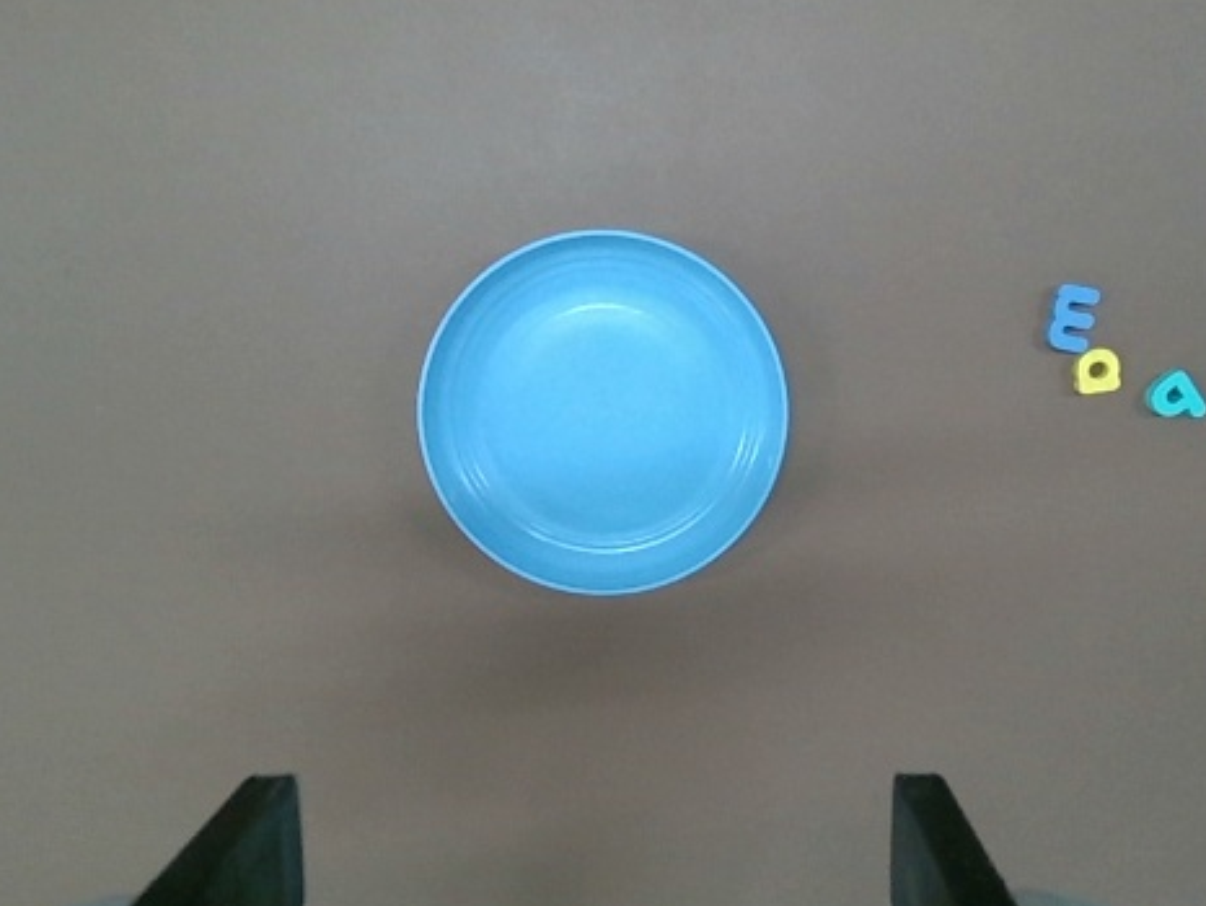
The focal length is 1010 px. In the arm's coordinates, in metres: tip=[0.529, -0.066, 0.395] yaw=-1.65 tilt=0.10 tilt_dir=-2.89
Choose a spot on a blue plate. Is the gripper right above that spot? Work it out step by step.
Blue plate: at (599, 386)
Going straight down, the gripper lands at: (619, 398)
Error right in the image ≈ -0.011 m
Error up in the image ≈ 0.007 m
Image right, in the arm's axes = (cos(yaw), sin(yaw)) = (cos(-1.65), sin(-1.65)) = (-0.079, -0.997)
Image up, in the arm's axes = (-sin(yaw), cos(yaw)) = (0.997, -0.079)
Move = error right * image right + error up * image up = -0.011 * (-0.079, -0.997) + 0.007 * (0.997, -0.079) = (0.008, 0.010) m
Goal = tip + move = (0.529, -0.066) + (0.008, 0.010) = (0.537, -0.056) m
Length of the move = sqrt(0.008^2 + 0.010^2) = 0.013 m
Lined up (within 0.02 m)? 0.013 < 0.02, so yes
